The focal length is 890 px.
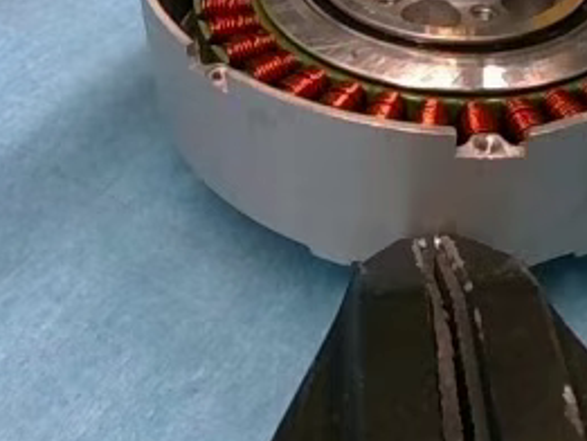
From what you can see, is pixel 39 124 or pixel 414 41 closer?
pixel 414 41

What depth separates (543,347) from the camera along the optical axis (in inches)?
2.93

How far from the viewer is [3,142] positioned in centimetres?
15.0

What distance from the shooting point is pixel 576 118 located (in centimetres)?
9.5

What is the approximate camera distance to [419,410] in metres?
0.069

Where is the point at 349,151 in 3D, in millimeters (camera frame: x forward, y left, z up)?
(99, -6, 8)

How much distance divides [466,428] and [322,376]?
0.053 feet

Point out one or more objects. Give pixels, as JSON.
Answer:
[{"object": "motor housing", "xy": [450, 111]}]

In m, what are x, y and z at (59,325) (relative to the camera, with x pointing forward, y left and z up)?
(0.124, 0.032, -0.014)

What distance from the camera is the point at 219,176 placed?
0.382 feet

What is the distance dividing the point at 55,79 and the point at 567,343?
0.113 m

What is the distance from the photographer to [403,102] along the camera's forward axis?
10.6 cm

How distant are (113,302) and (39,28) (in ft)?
0.233

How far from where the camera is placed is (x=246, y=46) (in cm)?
11.3

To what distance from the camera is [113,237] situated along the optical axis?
13.5 centimetres

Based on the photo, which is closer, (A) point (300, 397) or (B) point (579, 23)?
(A) point (300, 397)

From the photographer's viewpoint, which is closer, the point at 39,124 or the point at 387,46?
the point at 387,46
